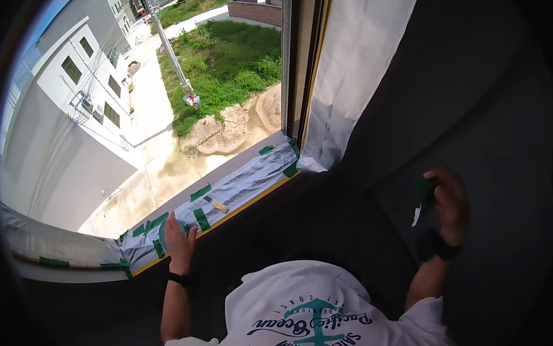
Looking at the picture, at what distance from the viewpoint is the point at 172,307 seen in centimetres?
31.1

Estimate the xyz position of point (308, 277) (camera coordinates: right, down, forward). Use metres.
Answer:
(0.069, 0.233, 0.367)

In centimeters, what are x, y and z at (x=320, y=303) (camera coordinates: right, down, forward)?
(7.6, 23.8, 27.2)

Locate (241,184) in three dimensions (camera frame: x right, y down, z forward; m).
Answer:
(-0.133, 0.041, 0.690)

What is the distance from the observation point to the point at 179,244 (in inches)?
16.72

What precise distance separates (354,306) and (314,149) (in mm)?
459

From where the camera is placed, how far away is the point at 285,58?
428mm

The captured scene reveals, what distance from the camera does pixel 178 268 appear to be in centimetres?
39.2

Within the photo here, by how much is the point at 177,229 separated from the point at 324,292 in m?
0.400

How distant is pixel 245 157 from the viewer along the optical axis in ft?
2.492

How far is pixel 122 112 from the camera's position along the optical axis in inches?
317.17

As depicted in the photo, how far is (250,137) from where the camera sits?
785.8 cm

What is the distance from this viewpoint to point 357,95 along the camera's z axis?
0.263 m

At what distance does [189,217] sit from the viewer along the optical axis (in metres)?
0.637
